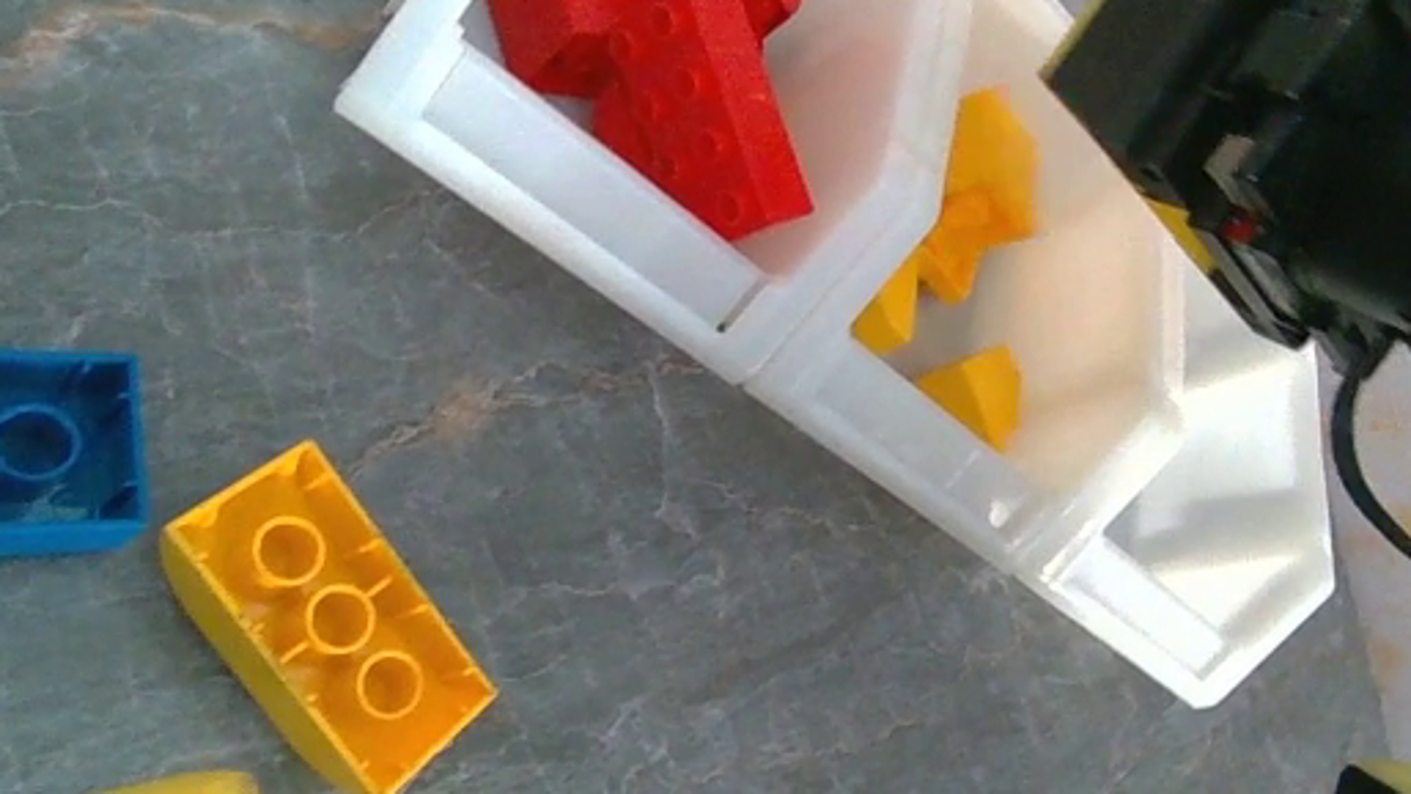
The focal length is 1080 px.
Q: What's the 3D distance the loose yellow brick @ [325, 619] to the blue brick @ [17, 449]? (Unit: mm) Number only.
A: 59
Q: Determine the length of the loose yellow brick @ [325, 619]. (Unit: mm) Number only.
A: 64
